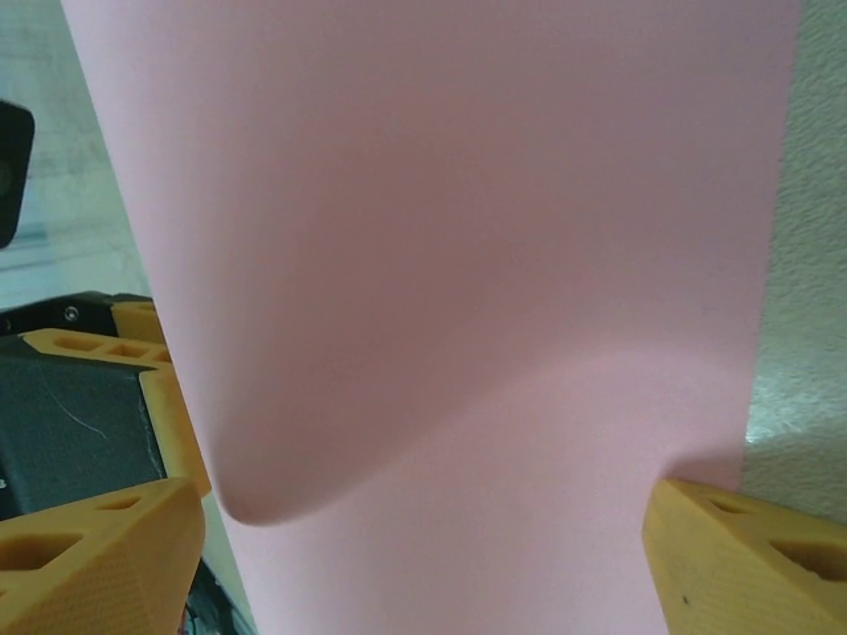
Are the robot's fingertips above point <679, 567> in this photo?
yes
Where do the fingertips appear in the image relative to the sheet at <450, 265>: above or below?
below
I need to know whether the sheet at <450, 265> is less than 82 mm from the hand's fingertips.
yes
